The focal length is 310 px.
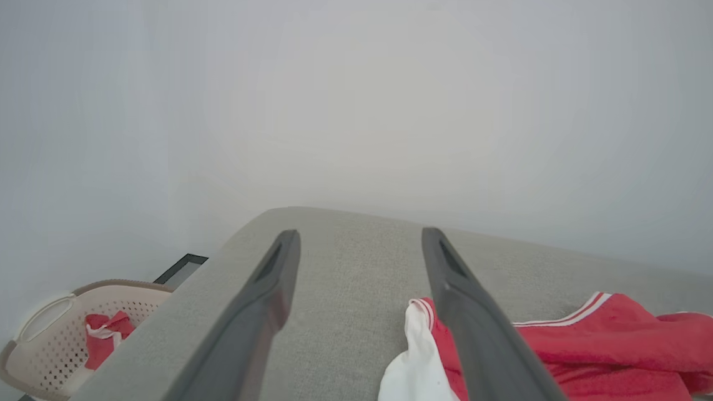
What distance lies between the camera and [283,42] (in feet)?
1.864

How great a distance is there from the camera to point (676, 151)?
1.708 ft

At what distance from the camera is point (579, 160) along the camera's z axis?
0.561 m

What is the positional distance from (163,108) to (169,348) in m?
0.598

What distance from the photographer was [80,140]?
0.564 metres

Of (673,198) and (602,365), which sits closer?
(602,365)

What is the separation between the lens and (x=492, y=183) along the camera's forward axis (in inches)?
24.25

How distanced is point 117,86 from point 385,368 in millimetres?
705

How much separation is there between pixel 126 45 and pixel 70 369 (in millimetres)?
647

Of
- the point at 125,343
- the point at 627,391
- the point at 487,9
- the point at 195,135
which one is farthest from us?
the point at 195,135

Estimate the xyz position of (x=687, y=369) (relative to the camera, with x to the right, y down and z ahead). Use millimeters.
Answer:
(266, 138, 228)

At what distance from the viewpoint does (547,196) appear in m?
0.607

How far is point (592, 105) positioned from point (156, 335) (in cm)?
71.9

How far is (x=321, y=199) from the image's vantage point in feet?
2.359

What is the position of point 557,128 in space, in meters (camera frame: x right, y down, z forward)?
(0.370, -0.132, 0.542)

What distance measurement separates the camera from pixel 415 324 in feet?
0.889

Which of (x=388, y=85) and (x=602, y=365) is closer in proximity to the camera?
(x=602, y=365)

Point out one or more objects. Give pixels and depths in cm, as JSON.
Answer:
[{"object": "basket", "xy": [44, 310], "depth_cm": 55.7}, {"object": "garment", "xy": [623, 357], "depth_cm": 23.9}]
